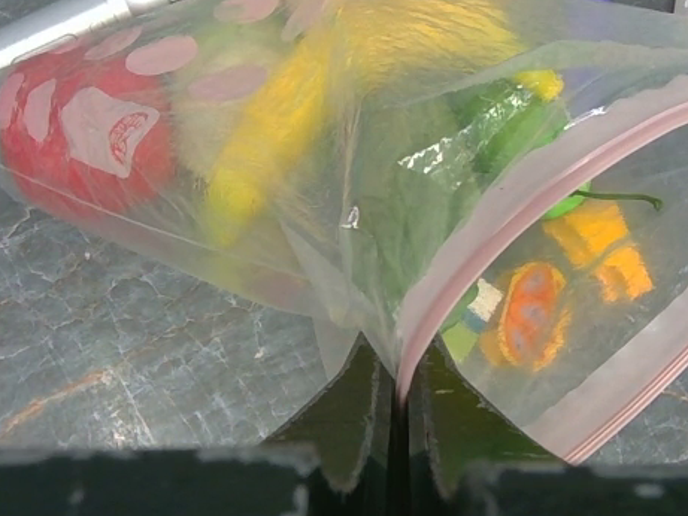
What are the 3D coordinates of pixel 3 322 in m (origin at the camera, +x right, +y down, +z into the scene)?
(-0.174, 0.034, 0.352)

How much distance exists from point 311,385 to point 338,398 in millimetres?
277

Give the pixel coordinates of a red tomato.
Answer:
[75,140]

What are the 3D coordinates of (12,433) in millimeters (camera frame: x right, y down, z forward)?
(-166, 89, 345)

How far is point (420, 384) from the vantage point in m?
0.102

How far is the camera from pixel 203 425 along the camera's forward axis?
1.175ft

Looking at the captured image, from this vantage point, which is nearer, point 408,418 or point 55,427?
point 408,418

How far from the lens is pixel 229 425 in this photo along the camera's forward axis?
1.182 feet

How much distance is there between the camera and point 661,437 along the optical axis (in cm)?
39.7

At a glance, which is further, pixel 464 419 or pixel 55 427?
pixel 55 427

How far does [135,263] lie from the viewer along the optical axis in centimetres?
36.6

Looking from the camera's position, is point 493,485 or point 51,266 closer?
point 493,485

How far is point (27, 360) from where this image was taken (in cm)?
35.1

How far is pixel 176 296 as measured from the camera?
36.7cm

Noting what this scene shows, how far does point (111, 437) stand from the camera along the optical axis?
351 millimetres

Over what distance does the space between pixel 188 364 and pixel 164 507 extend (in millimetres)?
341

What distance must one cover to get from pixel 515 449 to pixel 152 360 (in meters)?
0.310
